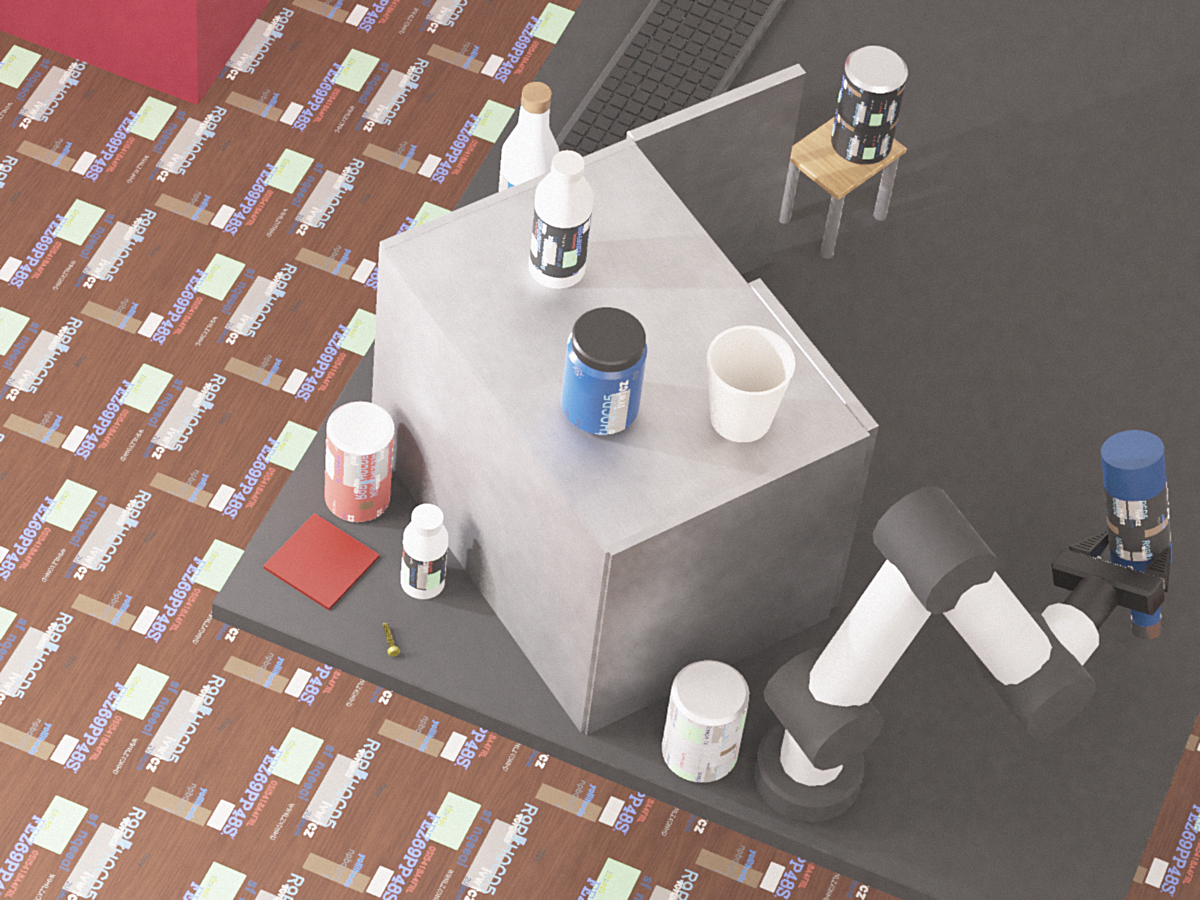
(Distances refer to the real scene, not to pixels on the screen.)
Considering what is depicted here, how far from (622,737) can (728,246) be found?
59.5 centimetres

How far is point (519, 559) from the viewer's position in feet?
11.640

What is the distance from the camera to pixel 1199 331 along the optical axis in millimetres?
3960

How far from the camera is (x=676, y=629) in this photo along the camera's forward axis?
11.573ft

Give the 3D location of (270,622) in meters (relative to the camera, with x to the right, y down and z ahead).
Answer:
(-0.326, 0.171, 3.638)

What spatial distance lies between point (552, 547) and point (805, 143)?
2.243ft

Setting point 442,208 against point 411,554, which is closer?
point 411,554

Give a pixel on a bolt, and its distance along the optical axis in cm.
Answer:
(390, 640), 362.7 cm

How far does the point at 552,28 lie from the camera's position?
5131mm

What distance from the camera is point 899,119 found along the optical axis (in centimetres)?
411.1

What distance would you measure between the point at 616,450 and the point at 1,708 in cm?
125.3

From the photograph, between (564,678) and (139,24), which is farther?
(139,24)

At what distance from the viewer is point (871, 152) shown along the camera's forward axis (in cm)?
389.7

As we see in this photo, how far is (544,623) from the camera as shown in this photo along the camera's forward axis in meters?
3.557

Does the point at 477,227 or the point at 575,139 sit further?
the point at 575,139

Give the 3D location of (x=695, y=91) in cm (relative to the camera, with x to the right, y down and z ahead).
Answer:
(10.6, -39.9, 408.9)

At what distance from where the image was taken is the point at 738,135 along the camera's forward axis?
3.748 metres

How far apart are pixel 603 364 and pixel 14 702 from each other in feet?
4.336
